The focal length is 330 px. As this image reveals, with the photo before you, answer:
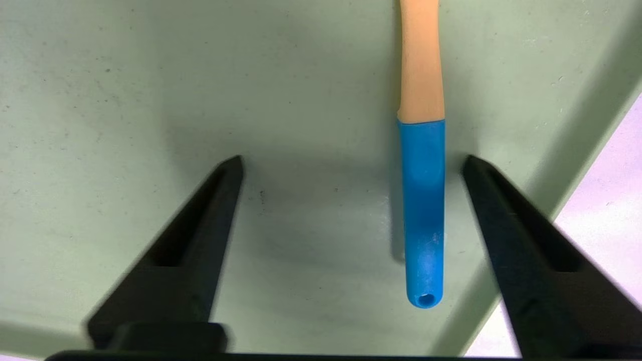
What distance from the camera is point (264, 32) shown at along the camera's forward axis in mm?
106

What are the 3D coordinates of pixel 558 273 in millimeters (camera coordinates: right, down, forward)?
(52, 20, 72)

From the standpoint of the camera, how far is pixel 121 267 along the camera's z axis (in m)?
0.15

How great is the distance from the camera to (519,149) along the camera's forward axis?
123mm

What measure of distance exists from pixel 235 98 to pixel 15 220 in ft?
0.38

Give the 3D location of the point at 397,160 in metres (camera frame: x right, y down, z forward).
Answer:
(0.029, -0.008, 0.126)

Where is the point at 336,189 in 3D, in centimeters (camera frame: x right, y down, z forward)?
(0.5, 0.3, 13.2)

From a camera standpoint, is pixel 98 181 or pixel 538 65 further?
pixel 98 181

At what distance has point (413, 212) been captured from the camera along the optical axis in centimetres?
11.7

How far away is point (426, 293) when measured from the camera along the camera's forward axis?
0.423ft

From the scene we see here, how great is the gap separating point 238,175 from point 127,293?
61 mm

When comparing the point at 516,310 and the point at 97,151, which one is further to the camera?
the point at 97,151

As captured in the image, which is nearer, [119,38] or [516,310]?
[516,310]

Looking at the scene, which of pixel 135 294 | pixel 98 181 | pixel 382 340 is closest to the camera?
pixel 135 294

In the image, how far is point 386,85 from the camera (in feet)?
0.37

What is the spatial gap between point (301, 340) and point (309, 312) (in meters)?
0.02

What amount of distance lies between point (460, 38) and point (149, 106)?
0.11 m

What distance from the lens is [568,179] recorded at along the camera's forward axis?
0.12m

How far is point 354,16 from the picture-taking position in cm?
10.4

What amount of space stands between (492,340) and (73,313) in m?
0.22

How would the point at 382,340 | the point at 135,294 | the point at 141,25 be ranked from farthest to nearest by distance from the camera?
1. the point at 382,340
2. the point at 141,25
3. the point at 135,294

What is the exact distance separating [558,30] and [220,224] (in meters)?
0.12

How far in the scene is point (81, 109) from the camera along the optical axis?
119 millimetres
